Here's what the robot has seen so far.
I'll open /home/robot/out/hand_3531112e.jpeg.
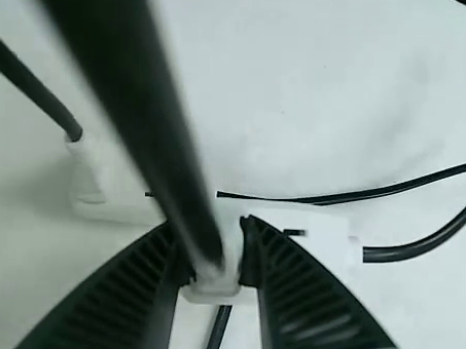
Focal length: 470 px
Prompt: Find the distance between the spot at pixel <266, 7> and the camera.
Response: Around 0.251 metres

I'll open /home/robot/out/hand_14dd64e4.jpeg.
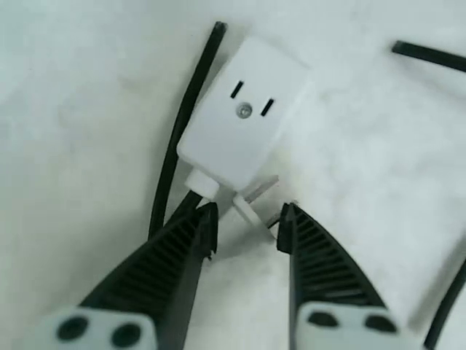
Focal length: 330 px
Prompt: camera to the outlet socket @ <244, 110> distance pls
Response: Around 0.121 metres

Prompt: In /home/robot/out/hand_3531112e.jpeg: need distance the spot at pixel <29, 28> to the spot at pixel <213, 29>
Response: Around 0.094 metres

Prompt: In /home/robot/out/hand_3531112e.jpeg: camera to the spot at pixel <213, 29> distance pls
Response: Around 0.242 metres

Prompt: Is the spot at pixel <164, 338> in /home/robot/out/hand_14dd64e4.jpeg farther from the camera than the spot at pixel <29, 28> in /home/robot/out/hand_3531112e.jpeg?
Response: Nope

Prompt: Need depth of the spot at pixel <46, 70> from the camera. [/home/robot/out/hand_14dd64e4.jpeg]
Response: Around 0.152 metres

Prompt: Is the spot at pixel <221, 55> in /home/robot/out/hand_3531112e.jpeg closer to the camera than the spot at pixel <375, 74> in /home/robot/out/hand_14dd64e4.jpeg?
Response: Nope

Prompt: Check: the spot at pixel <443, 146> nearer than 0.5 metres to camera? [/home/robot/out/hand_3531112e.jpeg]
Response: Yep

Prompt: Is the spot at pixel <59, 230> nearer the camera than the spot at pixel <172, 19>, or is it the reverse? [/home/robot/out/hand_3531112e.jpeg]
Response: The spot at pixel <59, 230>

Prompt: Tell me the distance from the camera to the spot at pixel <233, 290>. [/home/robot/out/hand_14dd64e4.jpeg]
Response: Around 0.141 metres

